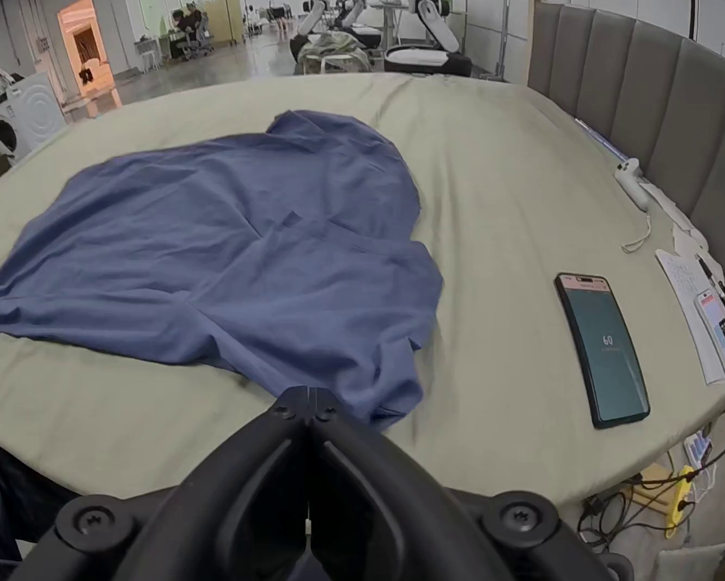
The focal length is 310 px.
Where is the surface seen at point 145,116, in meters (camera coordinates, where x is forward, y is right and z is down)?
(0.670, -0.636, -0.522)

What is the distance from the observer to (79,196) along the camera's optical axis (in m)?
0.369

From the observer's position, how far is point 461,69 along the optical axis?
6.501 feet

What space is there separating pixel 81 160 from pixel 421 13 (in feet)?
8.243

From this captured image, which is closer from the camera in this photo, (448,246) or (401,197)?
(448,246)

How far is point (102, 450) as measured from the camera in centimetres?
16.7

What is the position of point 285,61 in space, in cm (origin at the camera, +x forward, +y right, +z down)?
(349.7, -96.4, -324.2)

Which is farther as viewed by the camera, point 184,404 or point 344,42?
point 344,42

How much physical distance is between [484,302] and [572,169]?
1.346ft

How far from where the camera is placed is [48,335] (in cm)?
21.3

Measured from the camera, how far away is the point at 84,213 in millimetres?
324

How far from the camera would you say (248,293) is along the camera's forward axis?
27.0 centimetres

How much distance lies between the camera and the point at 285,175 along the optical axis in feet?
1.311

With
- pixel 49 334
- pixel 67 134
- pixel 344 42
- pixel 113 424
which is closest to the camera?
pixel 113 424

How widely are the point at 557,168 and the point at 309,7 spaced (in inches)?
150.82

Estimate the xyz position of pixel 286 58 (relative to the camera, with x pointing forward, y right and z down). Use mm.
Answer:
(3624, -992, -3417)

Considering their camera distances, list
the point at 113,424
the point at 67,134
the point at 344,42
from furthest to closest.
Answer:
1. the point at 344,42
2. the point at 67,134
3. the point at 113,424

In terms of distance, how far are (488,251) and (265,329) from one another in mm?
244

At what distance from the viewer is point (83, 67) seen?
3808 millimetres

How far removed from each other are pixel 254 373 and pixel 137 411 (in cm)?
10.7

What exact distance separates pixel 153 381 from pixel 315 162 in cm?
35.8

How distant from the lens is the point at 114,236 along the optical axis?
0.307m

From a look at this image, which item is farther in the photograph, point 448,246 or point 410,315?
point 448,246
